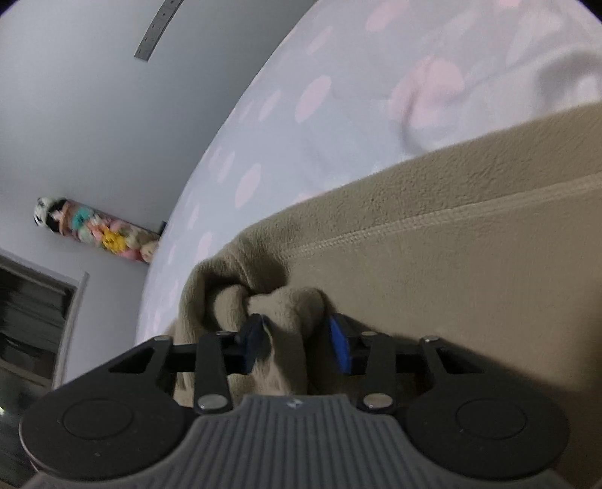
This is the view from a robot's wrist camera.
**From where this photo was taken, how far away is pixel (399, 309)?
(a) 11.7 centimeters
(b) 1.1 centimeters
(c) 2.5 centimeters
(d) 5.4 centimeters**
a

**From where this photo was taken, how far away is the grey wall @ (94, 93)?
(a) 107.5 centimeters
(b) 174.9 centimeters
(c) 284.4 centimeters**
a

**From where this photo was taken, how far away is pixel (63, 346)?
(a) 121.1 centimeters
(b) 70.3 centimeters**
a

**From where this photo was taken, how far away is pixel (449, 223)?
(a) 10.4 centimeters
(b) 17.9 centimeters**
a

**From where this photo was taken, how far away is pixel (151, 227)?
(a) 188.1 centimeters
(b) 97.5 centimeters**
a

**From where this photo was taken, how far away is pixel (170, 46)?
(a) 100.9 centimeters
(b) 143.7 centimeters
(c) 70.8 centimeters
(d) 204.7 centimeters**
a

